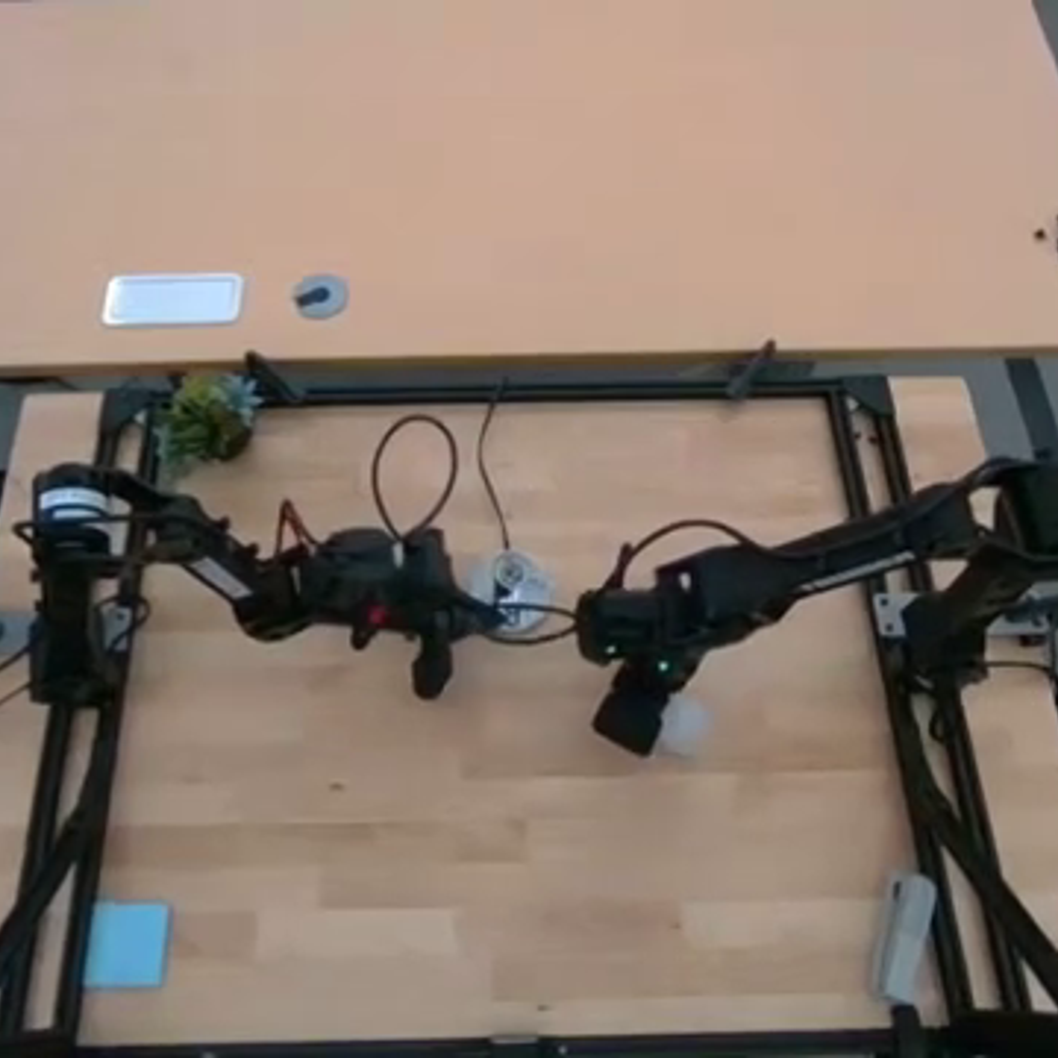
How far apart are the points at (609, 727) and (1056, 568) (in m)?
0.398
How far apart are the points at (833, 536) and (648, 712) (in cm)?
26.5
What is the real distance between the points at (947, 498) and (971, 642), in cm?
26.6
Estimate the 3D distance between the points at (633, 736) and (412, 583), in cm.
26.1
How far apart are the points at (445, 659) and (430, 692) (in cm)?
4.5
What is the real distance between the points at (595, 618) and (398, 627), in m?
0.237
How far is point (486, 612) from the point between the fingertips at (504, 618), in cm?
2.2
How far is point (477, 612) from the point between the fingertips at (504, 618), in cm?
3.0
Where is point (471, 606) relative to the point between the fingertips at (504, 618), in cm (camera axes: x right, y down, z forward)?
-3.5, -1.4, -1.3
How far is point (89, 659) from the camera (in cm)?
90.3
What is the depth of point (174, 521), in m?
0.757
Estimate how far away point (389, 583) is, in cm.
96.7
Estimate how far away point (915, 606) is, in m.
0.911
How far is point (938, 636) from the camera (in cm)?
89.3
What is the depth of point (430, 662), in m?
0.925
